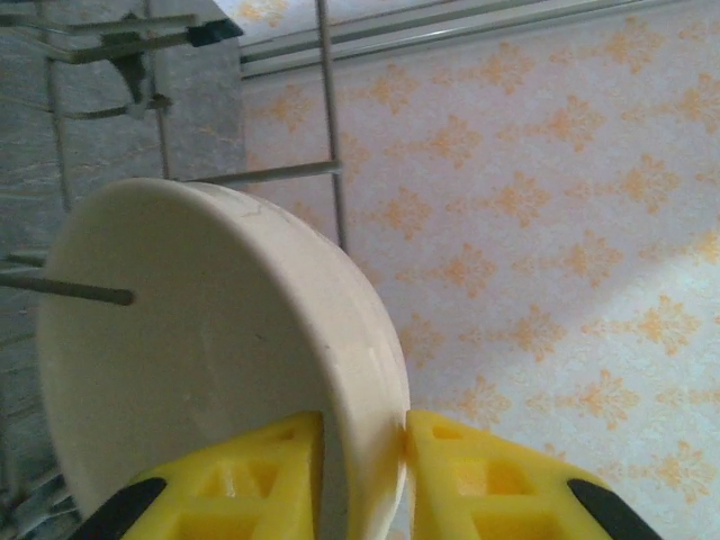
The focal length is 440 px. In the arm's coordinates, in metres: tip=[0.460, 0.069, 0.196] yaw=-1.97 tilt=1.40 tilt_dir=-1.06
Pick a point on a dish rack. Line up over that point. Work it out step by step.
Dish rack: pixel (38, 511)
Where the gripper would land: (366, 431)
Error right in the picture ≈ 0.092 m, ignoring height (the point only appears left of the landing spot because of the viewpoint)
Error up in the picture ≈ -0.025 m
Picture right, in the arm's axes = (cos(yaw), sin(yaw)) = (cos(-1.97), sin(-1.97)) = (-0.389, -0.921)
Picture up, in the arm's axes = (-sin(yaw), cos(yaw)) = (0.921, -0.389)
Move = error right × picture right + error up × picture up = 0.092 × (-0.389, -0.921) + (-0.025) × (0.921, -0.389) = (-0.059, -0.075) m
Target = tip + move = (0.460, 0.069) + (-0.059, -0.075) = (0.401, -0.006) m
Length of the move = √((-0.059)² + (-0.075)²) = 0.095 m
Lined up to begin with (within 0.02 m)? 0.095 ≥ 0.02, so no
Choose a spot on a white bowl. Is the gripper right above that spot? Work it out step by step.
White bowl: pixel (253, 325)
Where the gripper would land: (366, 431)
Error right in the picture ≈ 0.020 m, ignoring height (the point only appears left of the landing spot because of the viewpoint)
Error up in the picture ≈ 0.033 m
Picture right, in the arm's axes = (cos(yaw), sin(yaw)) = (cos(-1.97), sin(-1.97)) = (-0.389, -0.921)
Picture up, in the arm's axes = (-sin(yaw), cos(yaw)) = (0.921, -0.389)
Move = error right × picture right + error up × picture up = 0.020 × (-0.389, -0.921) + 0.033 × (0.921, -0.389) = (0.023, -0.031) m
Target = tip + move = (0.460, 0.069) + (0.023, -0.031) = (0.483, 0.038) m
Length of the move = √(0.023² + (-0.031)²) = 0.039 m
Lined up (within 0.02 m)? 0.039 ≥ 0.02, so no
